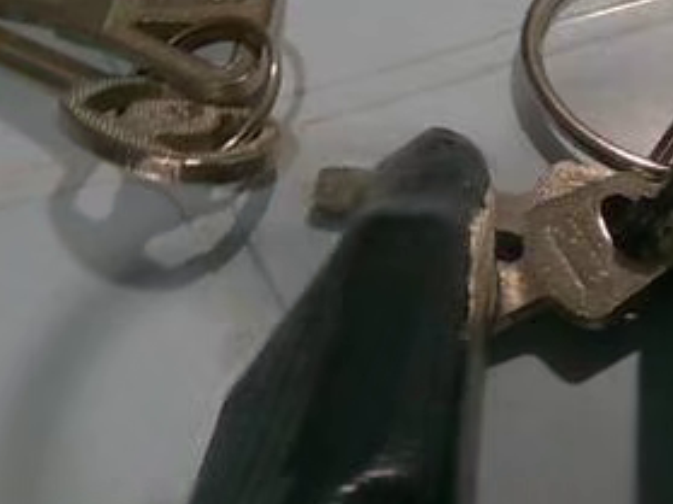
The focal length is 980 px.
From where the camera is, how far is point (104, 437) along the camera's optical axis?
0.328 ft

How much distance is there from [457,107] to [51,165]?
0.046 m

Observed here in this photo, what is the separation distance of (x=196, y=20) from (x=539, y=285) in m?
0.055

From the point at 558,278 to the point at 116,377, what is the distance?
44 millimetres

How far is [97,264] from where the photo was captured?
0.362 ft

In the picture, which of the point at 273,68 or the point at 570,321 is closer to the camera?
the point at 570,321

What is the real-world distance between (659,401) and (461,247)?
2.5cm

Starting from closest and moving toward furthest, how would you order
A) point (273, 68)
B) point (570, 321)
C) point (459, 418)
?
point (459, 418) < point (570, 321) < point (273, 68)

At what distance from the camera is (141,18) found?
0.405 ft

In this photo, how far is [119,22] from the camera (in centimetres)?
12.4

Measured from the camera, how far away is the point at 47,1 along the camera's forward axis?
0.128m

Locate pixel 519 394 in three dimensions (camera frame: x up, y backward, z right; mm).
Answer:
(-13, -94, 18)

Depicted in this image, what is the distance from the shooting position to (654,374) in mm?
94

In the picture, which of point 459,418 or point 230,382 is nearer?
point 459,418

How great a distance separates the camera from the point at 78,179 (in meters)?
0.116

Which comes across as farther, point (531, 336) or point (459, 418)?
point (531, 336)

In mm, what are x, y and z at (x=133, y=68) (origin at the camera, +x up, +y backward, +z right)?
(22, -123, -24)

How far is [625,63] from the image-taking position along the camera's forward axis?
0.379 feet

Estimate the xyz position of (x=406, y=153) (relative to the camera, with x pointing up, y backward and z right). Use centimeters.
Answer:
(1.1, -11.2, 0.8)

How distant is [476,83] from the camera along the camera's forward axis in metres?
0.117

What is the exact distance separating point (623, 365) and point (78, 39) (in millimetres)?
76

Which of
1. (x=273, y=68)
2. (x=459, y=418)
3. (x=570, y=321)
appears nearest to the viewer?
(x=459, y=418)

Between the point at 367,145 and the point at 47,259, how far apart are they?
36mm
